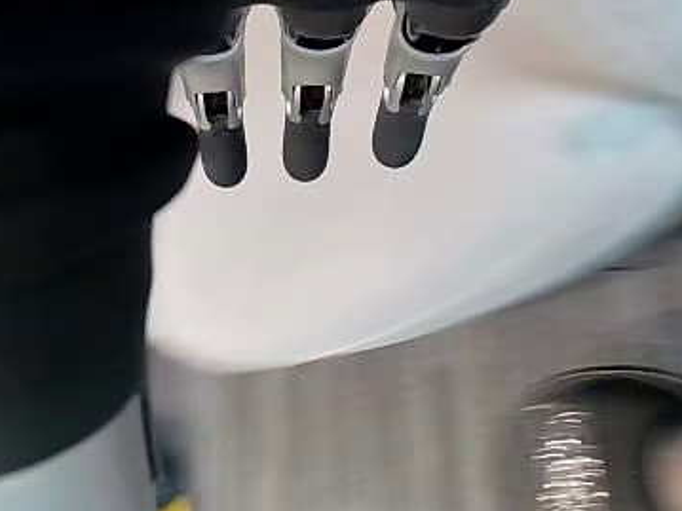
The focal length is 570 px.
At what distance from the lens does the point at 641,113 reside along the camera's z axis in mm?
381

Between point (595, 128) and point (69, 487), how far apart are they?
1.279 feet

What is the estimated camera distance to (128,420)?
2.85 inches

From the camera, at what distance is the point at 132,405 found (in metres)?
0.072

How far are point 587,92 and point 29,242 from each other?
0.377 metres

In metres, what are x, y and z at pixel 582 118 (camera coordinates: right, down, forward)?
(0.153, -0.088, 0.382)

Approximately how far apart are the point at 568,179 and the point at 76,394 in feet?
1.327

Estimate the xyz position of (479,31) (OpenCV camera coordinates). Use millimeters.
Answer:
(27, -44, 114)

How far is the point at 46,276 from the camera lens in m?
0.057

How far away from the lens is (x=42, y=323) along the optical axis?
0.194 ft

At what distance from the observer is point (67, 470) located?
0.223 ft

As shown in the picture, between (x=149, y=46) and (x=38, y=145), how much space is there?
0.014 metres

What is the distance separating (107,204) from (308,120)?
0.115 metres

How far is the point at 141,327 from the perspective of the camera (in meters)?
0.071

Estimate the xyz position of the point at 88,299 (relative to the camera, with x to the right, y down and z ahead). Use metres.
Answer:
(-0.028, 0.005, 0.062)

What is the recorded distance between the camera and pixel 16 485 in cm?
6.5

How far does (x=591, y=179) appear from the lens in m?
0.419
